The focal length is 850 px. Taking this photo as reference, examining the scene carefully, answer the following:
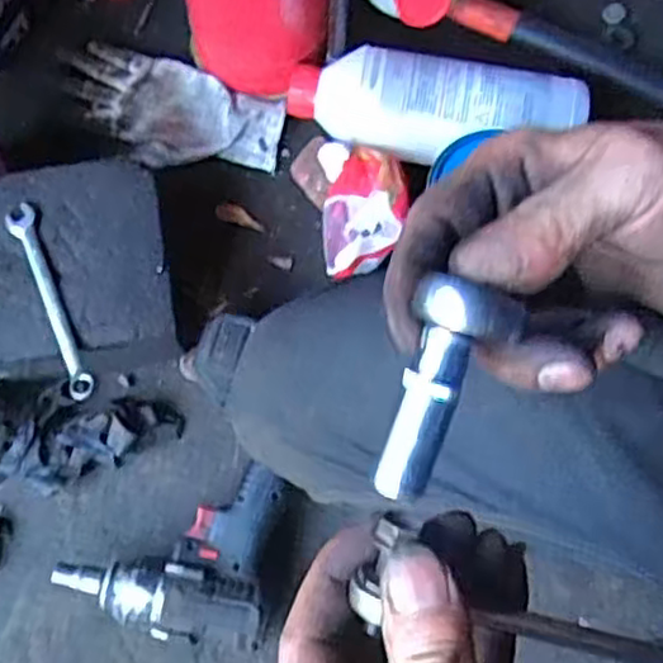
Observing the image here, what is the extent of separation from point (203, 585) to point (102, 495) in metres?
0.13

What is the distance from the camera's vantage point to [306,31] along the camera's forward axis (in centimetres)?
73.1

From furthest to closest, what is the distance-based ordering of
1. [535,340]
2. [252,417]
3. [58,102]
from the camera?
[58,102] > [252,417] > [535,340]

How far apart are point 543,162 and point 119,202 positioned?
0.46 m

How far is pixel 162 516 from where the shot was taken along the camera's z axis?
0.71m

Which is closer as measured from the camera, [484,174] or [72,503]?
[484,174]

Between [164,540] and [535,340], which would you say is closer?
[535,340]

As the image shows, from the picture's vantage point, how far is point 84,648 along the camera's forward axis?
2.248ft

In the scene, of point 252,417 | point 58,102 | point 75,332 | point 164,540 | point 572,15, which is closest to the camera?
point 252,417

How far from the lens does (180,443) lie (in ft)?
2.38

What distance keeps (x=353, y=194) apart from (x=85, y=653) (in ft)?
1.42

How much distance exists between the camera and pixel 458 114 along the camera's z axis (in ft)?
2.37

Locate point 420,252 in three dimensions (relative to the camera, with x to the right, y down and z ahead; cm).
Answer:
(2.7, -2.4, 25.9)

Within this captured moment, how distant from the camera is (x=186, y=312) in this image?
74.9 centimetres

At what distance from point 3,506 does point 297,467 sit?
29.5 cm

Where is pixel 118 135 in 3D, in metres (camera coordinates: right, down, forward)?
(-0.199, -0.183, 0.785)

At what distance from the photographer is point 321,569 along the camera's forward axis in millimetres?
258

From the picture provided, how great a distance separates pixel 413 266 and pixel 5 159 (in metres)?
0.60

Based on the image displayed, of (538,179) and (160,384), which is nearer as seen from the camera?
(538,179)

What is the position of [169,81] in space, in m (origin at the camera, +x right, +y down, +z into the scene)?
(-0.154, -0.237, 0.798)

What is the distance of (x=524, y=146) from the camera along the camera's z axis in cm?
28.2

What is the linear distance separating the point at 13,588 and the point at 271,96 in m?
0.48

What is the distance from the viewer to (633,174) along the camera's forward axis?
0.25 meters
